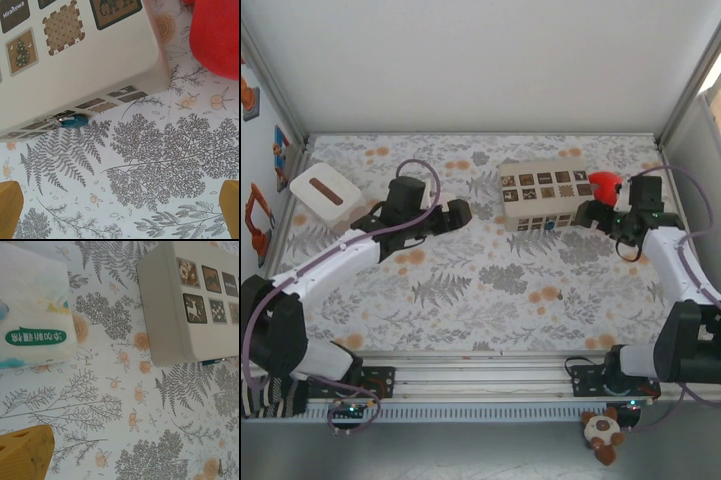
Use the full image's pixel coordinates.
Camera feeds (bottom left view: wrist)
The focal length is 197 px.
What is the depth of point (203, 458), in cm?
33.7
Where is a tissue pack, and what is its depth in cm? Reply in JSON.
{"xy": [21, 315], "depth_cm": 15.7}
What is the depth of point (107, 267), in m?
0.286
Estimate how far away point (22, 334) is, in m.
0.158
